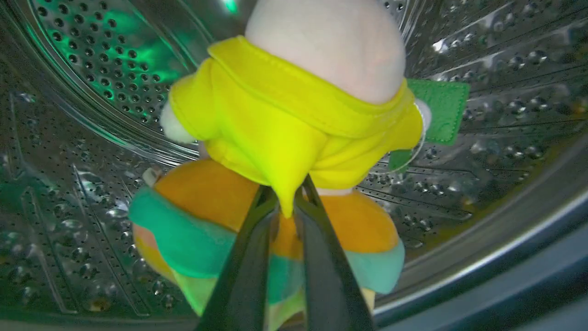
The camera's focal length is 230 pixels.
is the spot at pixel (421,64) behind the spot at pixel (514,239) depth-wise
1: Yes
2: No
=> 1
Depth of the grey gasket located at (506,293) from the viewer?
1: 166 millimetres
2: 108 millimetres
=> 2
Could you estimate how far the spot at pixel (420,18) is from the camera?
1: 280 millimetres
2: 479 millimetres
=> 1
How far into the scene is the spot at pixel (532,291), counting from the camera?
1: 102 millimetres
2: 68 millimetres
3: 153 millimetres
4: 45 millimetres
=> 1
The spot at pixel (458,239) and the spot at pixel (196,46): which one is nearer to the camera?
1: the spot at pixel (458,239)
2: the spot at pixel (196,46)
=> 1
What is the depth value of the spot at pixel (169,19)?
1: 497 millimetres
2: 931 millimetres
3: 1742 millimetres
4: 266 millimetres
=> 4
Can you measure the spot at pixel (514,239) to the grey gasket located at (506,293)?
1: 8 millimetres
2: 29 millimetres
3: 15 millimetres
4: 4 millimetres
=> 2
